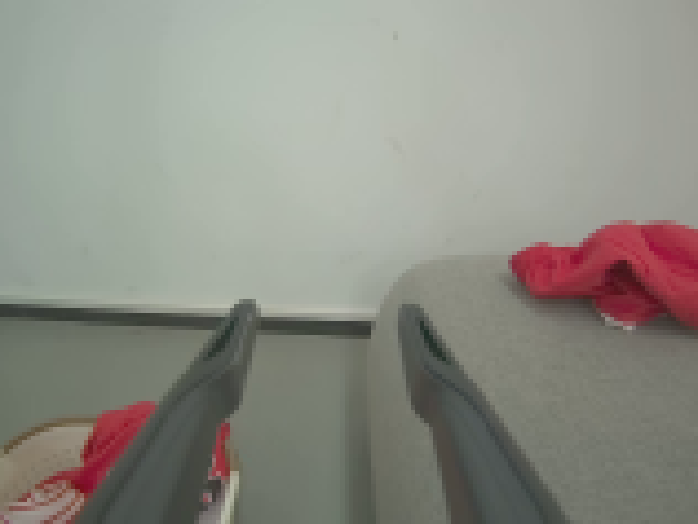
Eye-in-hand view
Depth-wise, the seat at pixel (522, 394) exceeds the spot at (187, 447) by 20.2 centimetres.
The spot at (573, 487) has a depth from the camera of 20.2 centimetres.
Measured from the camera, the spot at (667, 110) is 61.4 centimetres away.
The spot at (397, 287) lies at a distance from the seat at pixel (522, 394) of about 24.2 centimetres.
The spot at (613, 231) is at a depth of 31.5 centimetres.
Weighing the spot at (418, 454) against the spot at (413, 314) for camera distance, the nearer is the spot at (413, 314).
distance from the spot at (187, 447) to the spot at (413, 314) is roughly 6.5 centimetres
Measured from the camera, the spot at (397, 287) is 48.9 centimetres away.
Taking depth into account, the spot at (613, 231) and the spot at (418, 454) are 25.3 centimetres apart.
